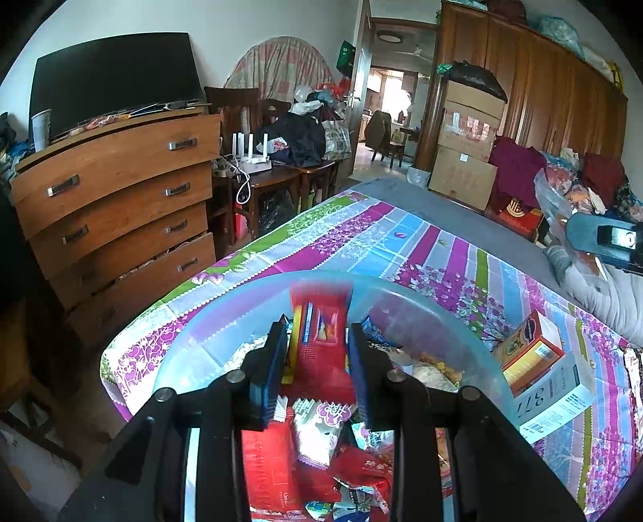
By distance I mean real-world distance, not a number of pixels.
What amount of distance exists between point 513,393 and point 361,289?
14.02 inches

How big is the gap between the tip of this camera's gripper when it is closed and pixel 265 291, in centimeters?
16.5

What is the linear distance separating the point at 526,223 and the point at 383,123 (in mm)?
3184

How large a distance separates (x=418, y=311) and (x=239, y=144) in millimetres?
1380

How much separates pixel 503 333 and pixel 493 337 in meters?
0.047

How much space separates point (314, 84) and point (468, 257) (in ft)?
6.699

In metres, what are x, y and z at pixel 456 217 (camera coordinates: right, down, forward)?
(0.612, -0.228, 0.977)

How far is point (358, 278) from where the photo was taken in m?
0.325

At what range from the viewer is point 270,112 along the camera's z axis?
5.073 feet

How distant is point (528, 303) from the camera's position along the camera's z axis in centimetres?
54.6

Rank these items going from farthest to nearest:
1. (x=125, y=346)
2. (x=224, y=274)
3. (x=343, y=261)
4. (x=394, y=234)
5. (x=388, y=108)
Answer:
(x=388, y=108) > (x=394, y=234) > (x=343, y=261) > (x=224, y=274) > (x=125, y=346)

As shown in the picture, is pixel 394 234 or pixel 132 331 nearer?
pixel 132 331

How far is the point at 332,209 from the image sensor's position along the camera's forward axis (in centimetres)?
76.3

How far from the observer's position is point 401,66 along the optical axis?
327.8cm

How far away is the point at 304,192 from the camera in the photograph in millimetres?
1596

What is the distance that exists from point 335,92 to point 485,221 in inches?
63.64

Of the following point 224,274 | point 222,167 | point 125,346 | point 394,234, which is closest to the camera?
point 125,346

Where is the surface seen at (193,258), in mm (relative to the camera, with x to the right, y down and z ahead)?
(-613, -45, 1085)

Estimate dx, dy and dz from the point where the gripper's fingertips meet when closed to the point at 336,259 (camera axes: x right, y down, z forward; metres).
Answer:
(0.036, -0.054, 0.434)

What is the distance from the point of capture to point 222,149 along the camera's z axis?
124.5 centimetres

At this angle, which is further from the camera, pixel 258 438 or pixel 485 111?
pixel 485 111

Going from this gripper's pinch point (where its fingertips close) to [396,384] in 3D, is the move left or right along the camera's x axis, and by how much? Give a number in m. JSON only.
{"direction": "right", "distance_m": 0.025}

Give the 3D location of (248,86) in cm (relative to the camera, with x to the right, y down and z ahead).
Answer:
(-48.1, -121.5, 128.0)

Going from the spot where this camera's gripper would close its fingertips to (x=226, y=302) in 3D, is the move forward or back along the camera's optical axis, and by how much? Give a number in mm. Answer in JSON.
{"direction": "forward", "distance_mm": 120}

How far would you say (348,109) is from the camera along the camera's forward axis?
1.881 meters

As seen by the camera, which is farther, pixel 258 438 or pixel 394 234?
pixel 394 234

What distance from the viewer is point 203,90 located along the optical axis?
1.026 meters
